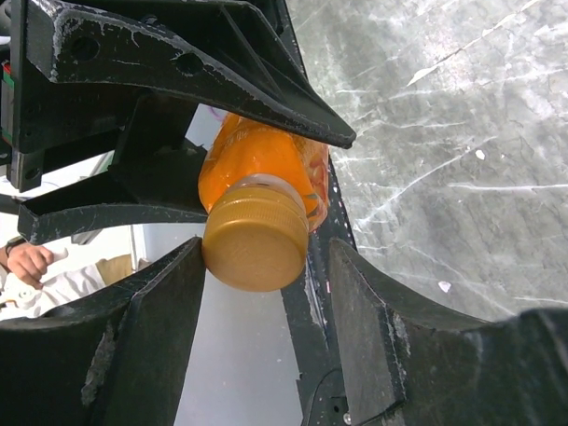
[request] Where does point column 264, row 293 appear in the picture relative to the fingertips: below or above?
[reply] below
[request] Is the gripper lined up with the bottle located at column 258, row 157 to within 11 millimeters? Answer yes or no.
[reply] no
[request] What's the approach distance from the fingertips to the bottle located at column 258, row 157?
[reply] 0.027 meters
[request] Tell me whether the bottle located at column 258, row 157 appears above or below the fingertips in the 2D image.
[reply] above
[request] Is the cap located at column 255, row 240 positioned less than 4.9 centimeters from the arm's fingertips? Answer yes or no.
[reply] yes
